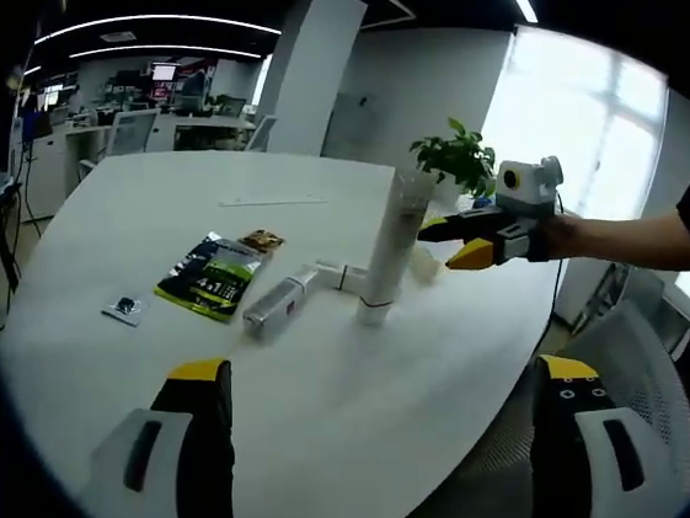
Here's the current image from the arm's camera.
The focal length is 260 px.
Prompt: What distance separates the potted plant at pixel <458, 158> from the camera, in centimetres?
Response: 98.5cm

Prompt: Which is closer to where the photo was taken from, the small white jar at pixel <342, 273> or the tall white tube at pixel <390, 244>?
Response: The tall white tube

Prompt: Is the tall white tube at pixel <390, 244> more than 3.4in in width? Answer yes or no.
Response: No

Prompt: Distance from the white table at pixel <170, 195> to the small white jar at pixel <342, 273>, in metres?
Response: 0.461m

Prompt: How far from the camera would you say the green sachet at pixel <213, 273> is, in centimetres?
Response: 28.3cm

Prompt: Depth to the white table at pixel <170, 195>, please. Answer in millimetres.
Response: 433mm

